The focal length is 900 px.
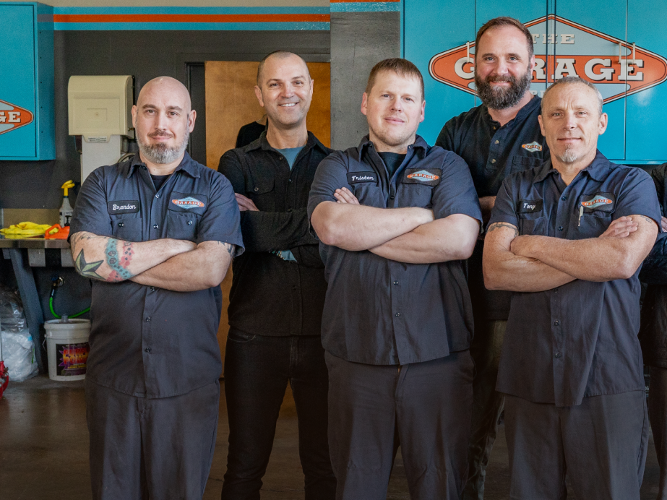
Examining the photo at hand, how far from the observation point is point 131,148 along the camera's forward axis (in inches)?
244

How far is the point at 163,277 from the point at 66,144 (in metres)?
4.04

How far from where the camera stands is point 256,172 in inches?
118

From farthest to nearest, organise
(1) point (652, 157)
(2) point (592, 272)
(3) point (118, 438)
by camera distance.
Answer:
(1) point (652, 157) > (3) point (118, 438) > (2) point (592, 272)

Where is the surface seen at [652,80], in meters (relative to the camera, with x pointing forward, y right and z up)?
(4.56, 1.67, 0.89)

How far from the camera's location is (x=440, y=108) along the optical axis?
184 inches

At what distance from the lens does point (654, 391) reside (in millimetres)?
2651

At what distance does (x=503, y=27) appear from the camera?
112 inches

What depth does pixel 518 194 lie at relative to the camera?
8.21ft

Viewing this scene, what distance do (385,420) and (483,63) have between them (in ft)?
3.84

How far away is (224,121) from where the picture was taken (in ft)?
20.0

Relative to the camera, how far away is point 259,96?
119 inches

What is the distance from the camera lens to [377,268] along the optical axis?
2506mm

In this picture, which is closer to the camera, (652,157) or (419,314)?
(419,314)

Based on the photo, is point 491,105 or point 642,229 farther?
point 491,105

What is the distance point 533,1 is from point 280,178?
7.43 feet

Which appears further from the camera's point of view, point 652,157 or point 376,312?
point 652,157

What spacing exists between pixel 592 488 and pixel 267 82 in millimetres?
1605

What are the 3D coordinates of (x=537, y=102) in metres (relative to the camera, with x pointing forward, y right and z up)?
(2.88, 0.66, 0.48)

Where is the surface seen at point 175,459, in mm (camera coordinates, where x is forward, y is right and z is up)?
(2684, -453, -609)

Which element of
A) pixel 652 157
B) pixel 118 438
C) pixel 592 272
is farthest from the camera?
pixel 652 157

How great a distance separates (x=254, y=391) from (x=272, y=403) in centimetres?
7

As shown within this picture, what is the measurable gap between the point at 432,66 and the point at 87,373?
2569 mm
